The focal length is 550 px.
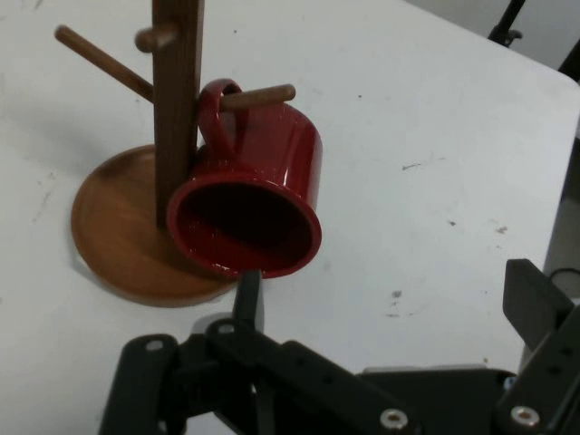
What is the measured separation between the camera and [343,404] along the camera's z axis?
0.328 ft

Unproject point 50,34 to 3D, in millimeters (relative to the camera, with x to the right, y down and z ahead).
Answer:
(-228, -173, 526)

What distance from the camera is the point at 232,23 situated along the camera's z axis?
595 mm

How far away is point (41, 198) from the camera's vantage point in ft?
1.395

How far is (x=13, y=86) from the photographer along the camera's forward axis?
0.481 m

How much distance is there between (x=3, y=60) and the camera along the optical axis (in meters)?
0.496

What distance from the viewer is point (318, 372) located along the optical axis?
0.111 metres

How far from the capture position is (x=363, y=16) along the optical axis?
65.7 cm

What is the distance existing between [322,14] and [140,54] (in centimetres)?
22.3

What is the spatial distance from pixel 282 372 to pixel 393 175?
1.393ft

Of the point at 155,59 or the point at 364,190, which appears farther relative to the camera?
the point at 364,190

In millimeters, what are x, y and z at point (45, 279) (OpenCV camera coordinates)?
(-173, 45, 391)

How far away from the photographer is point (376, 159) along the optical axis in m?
0.527

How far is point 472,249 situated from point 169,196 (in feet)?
0.888

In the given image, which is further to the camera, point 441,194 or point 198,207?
point 441,194

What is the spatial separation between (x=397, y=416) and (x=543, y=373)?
3.2cm

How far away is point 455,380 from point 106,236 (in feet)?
1.092

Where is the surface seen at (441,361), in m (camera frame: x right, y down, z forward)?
(0.114, 0.110, 0.418)

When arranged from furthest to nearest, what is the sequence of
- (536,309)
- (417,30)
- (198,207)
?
(417,30)
(198,207)
(536,309)

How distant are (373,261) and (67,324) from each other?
239 millimetres

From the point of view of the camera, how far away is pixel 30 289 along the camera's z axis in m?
0.385

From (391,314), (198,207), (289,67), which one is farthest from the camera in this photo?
(289,67)

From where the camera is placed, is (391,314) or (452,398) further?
(391,314)
